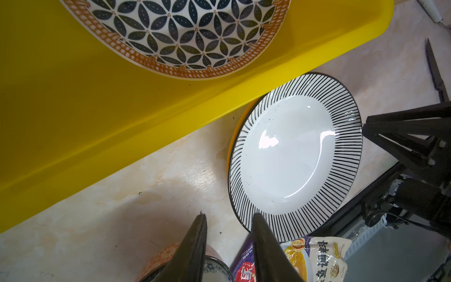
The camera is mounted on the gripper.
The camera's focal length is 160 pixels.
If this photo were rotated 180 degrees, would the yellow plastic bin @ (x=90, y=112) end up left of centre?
No
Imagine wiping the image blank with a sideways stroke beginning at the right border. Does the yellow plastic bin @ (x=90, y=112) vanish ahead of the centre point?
No
